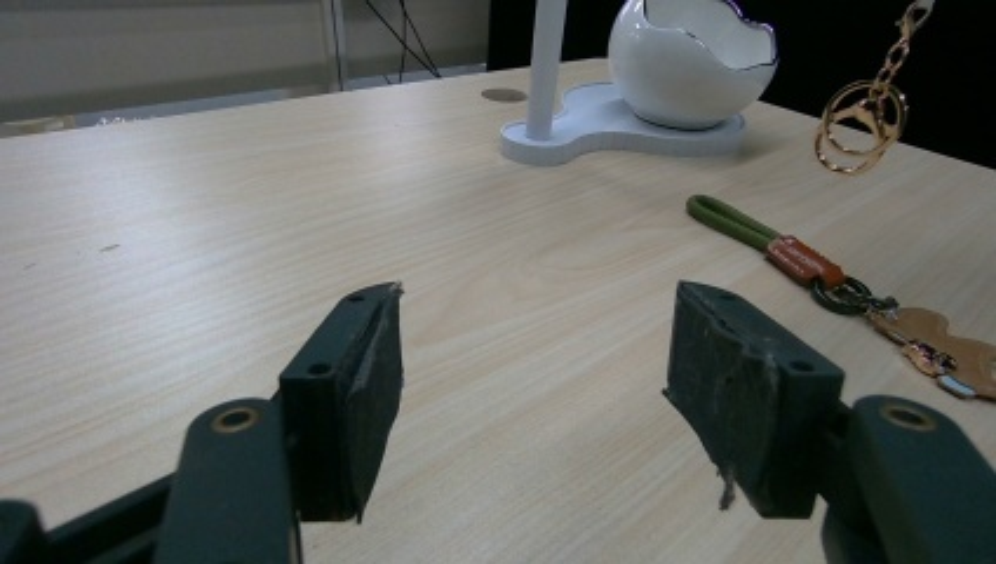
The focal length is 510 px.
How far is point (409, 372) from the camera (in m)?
0.204
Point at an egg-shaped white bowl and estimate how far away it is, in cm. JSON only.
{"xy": [694, 55], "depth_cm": 36.9}
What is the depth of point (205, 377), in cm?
19.4
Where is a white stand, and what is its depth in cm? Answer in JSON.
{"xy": [595, 123], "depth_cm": 42.5}
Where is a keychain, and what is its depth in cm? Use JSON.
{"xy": [957, 358], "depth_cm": 22.7}
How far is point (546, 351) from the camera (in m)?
0.220
